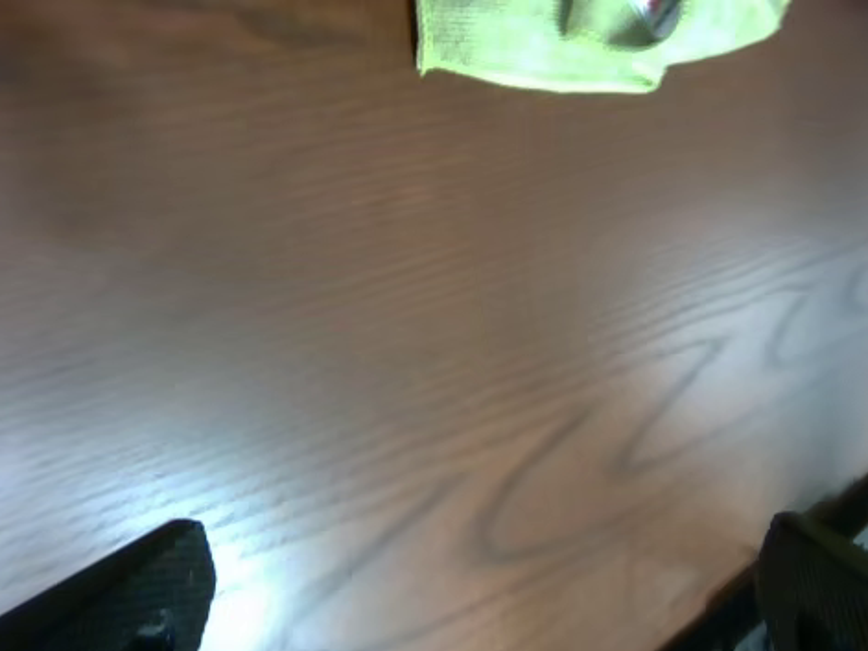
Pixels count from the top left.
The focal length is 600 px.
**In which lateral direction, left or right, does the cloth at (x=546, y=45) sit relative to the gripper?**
It's right for the cloth.

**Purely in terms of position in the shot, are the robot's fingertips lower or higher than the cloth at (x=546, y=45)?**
In the shot, the robot's fingertips appear lower than the cloth at (x=546, y=45).

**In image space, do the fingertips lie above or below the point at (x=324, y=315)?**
The fingertips appear below the point at (x=324, y=315) in the photo.

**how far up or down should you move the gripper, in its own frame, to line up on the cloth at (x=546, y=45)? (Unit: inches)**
Move 2.8 inches up.

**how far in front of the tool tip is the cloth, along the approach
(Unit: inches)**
The cloth is 7.4 inches ahead.

